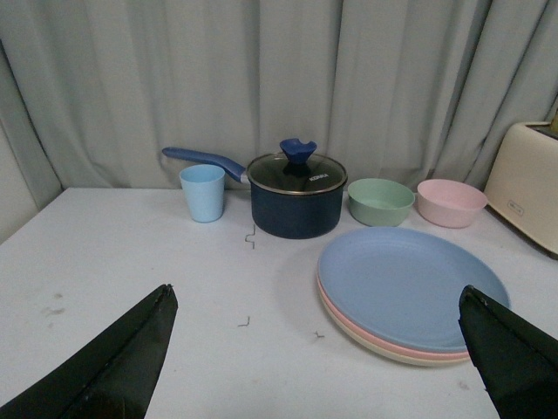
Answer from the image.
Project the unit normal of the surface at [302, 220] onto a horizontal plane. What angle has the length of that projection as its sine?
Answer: 83 deg
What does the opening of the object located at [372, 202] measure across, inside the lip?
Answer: 4.4 inches
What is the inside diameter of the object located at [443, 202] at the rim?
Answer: 4.6 inches
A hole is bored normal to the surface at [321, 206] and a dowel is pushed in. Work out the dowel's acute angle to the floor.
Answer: 6 deg
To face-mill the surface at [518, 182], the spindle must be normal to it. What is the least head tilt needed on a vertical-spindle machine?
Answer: 90 deg
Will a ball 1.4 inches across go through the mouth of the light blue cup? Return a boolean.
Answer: true
